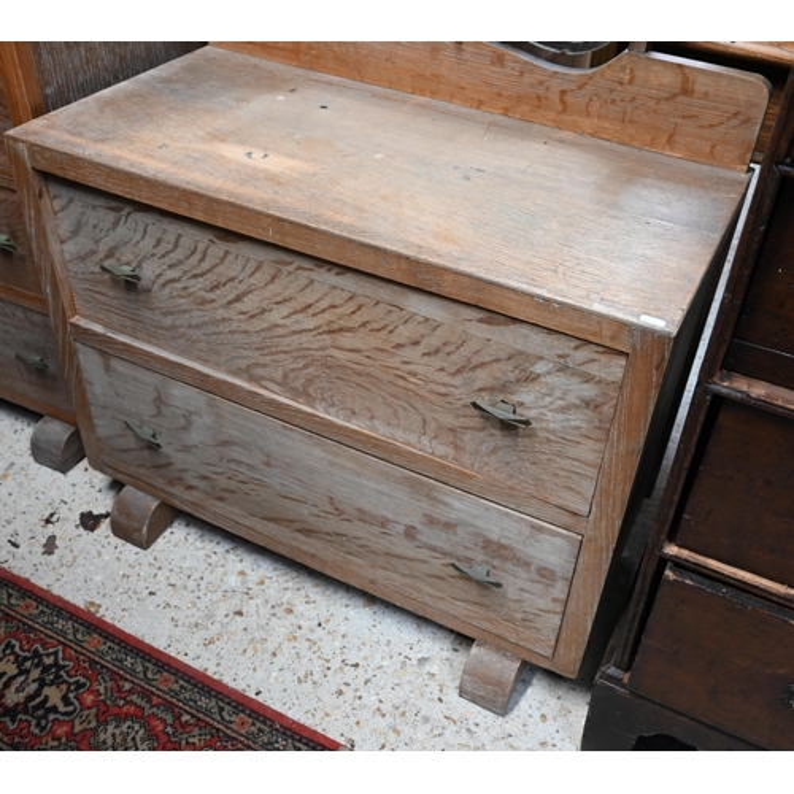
how far apart the curved wooden foot @ (491,677) and the limed oak chest @ (397,310)
a: 0.6 m
b: 0.2 m
c: 0.3 m
d: 0.1 m
a
Please determine whether the lower drawer @ (334,507) is closer to the camera than the limed oak chest @ (397,310).
a: Yes
b: No
b
Roughly how far is the lower drawer @ (334,507) from the upper drawer @ (356,351) in the actual scene?
a: 0.2 m
b: 0.3 m
c: 0.4 m
b
Please estimate how far pixel (686,126) lies from pixel (288,318).
a: 0.6 m
b: 0.9 m
c: 1.3 m
d: 2.0 m
a
Estimate how far from the lens the upper drawer @ (356,351) is.
a: 0.9 m
b: 0.2 m
c: 1.7 m
d: 0.5 m
c
